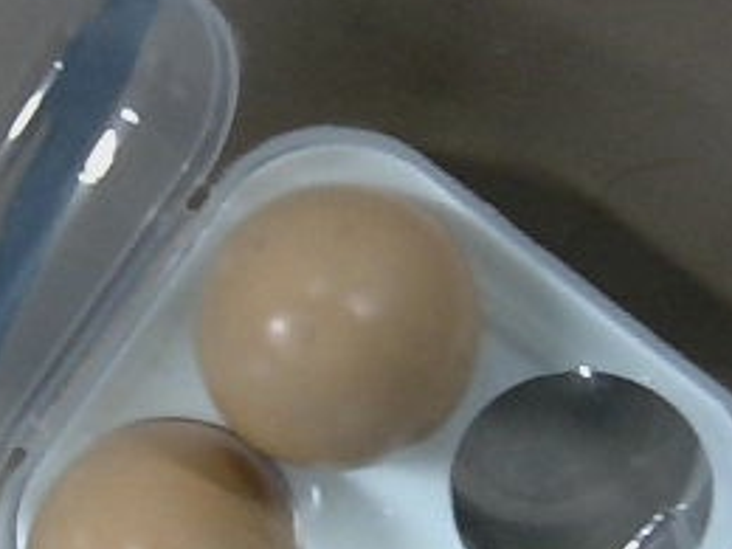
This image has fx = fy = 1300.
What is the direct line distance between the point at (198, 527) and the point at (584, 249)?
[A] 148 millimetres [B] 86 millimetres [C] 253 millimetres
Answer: B
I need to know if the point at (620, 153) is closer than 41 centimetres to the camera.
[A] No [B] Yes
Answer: B
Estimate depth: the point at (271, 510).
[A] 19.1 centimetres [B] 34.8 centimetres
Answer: A
